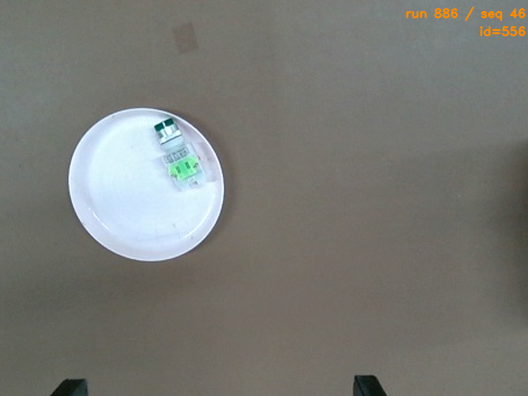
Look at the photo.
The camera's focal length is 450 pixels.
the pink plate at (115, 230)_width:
188 millimetres.
